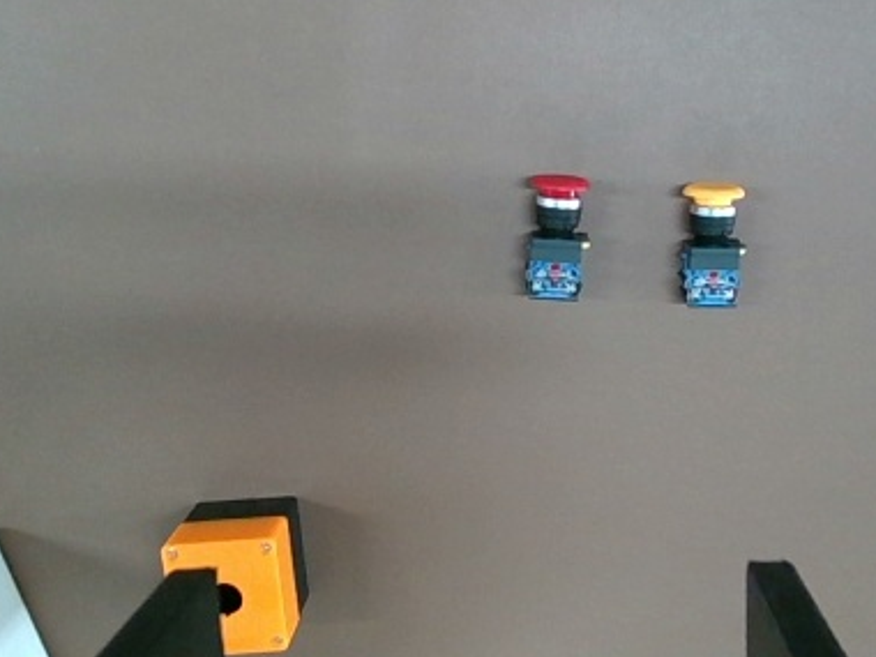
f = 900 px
Sideways distance, fingertips to the red-capped button seen at column 565, row 187? Use centimetres. Answer in JSON. Use signs: + is right.
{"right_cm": 2.9}
How far does the arm still need to advance before the fingertips are even with the red-capped button seen at column 565, row 187? Use centimetres. Answer in JSON.
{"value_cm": 40.0}
